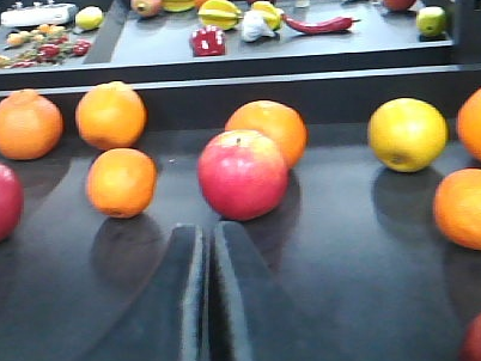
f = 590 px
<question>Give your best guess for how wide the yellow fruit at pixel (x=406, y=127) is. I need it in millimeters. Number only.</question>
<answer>83</answer>
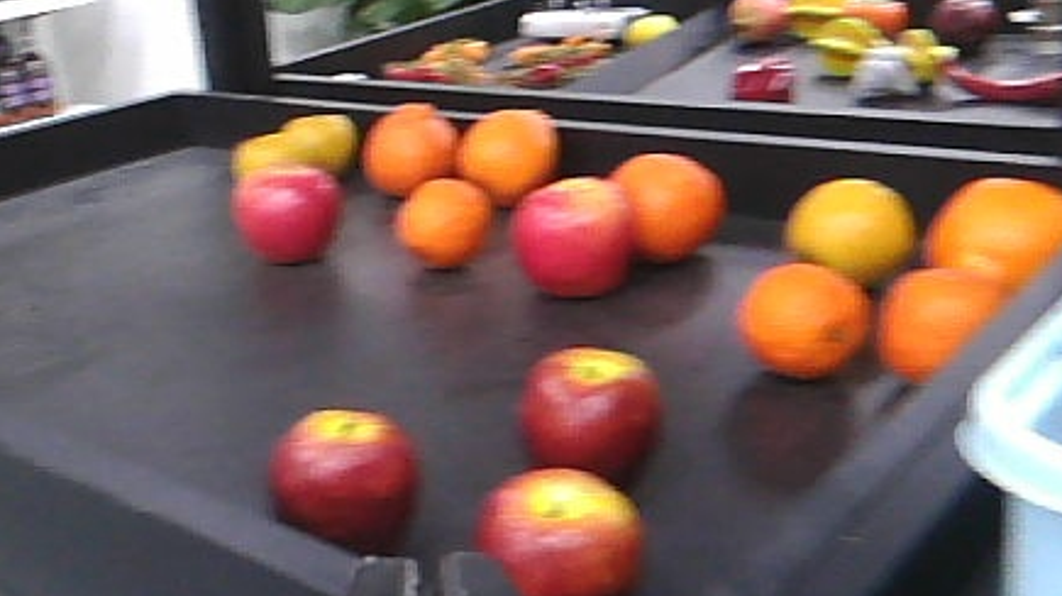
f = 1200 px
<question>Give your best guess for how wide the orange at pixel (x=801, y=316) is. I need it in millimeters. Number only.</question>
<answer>74</answer>
